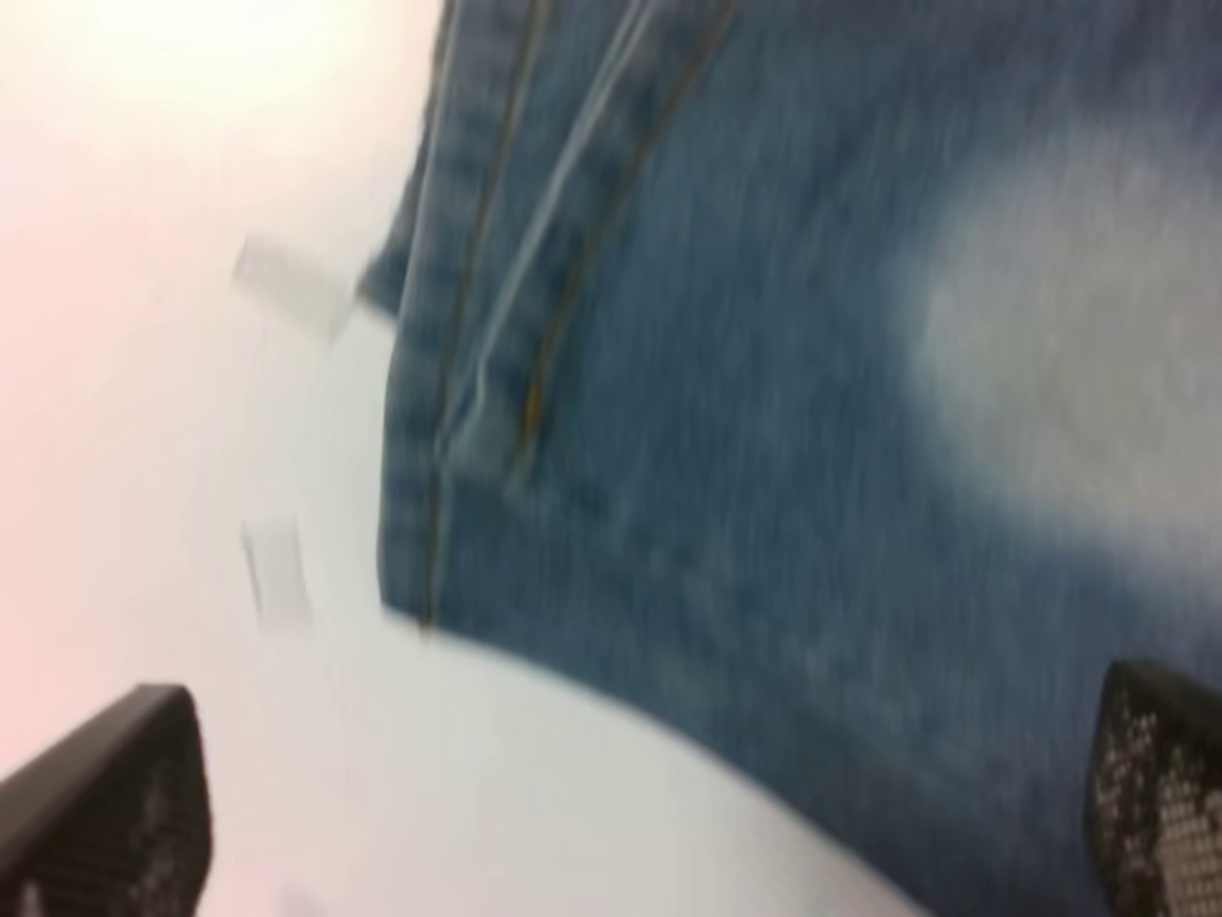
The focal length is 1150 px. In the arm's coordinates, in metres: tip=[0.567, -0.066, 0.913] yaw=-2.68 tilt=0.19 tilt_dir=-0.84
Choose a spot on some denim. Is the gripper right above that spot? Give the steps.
Denim: at (804, 390)
Where the gripper would land: (659, 450)
Error right in the picture ≈ 0.035 m
Error up in the picture ≈ 0.015 m
Picture right, in the arm's axes = (cos(yaw), sin(yaw)) = (cos(-2.68), sin(-2.68)) = (-0.895, -0.445)
Picture up, in the arm's axes = (-sin(yaw), cos(yaw)) = (0.445, -0.895)
Move = error right × picture right + error up × picture up = 0.035 × (-0.895, -0.445) + 0.015 × (0.445, -0.895) = (-0.025, -0.029) m
New position = tip + move = (0.567, -0.066) + (-0.025, -0.029) = (0.542, -0.095) m
Distance to move = √((-0.025)² + (-0.029)²) = 0.038 m
Lined up (within 0.02 m)? 0.038 ≥ 0.02, so no
